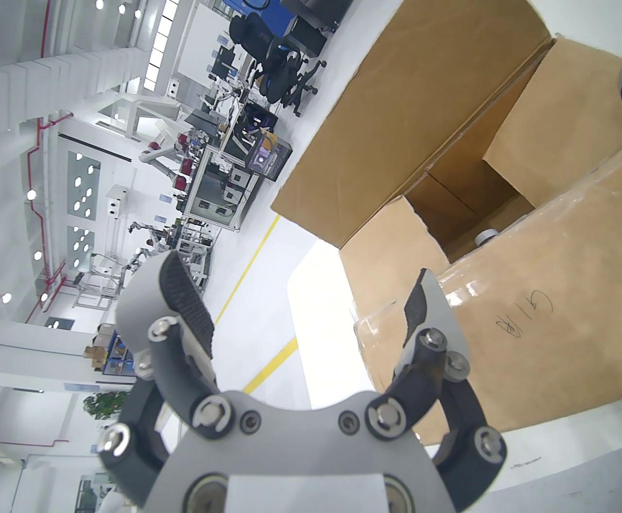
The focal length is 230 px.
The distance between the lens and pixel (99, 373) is 491 centimetres.
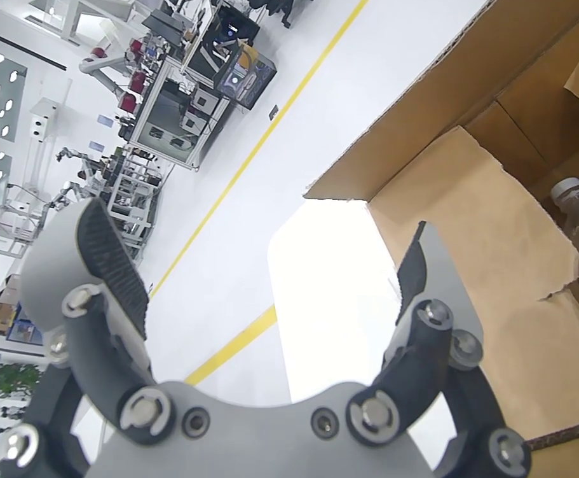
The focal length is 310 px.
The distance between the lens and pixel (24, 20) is 512 centimetres.
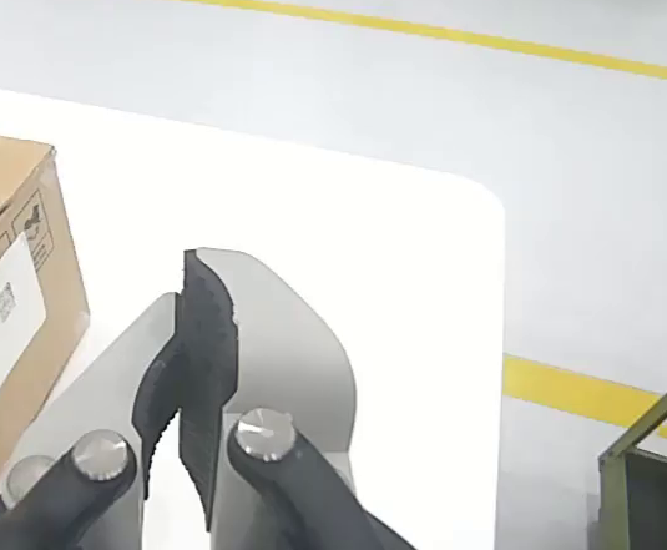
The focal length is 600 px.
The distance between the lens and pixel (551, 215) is 166 centimetres.
